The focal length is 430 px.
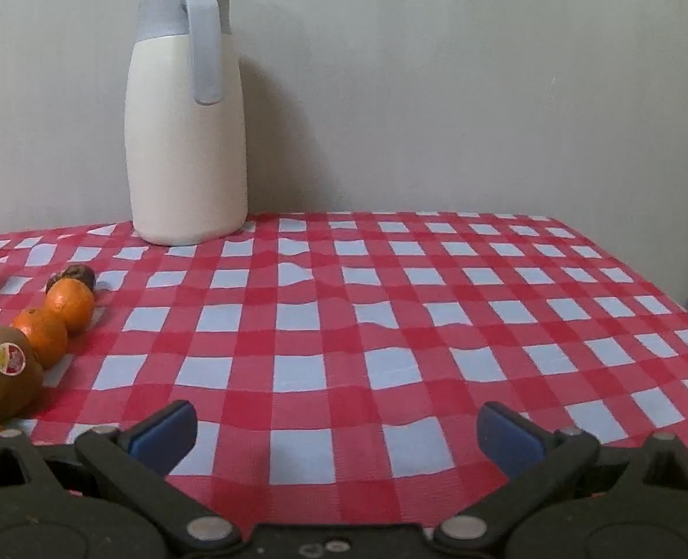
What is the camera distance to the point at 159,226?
1.307 ft

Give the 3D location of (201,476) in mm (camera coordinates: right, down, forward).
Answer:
(-63, 86, 168)

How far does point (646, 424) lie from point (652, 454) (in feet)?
0.60

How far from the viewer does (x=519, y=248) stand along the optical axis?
17.44 inches

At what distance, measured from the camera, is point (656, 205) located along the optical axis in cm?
62.6

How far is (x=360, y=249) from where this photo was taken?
1.374 feet

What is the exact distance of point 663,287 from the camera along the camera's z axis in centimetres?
70.7

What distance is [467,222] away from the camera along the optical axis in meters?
0.51

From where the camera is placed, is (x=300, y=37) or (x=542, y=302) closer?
(x=542, y=302)

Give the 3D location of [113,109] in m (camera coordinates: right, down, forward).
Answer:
(-0.291, -0.220, 0.463)

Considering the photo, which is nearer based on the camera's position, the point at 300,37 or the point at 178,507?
the point at 178,507

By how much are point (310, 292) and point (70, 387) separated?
0.621 ft

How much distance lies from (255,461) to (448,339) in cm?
15.4

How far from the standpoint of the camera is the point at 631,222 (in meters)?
0.63

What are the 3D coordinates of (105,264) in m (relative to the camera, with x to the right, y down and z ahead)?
(-0.229, -0.017, 0.370)

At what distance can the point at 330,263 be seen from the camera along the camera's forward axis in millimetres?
385

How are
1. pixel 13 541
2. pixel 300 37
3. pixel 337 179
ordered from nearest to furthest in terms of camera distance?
pixel 13 541 < pixel 300 37 < pixel 337 179

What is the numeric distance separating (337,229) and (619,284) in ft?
1.00

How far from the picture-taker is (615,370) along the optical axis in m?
0.25

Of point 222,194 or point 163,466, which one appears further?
point 222,194

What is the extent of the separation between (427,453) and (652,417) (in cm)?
15.1

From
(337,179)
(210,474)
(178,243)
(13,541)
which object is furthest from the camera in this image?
(337,179)

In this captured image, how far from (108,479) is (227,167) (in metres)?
0.38
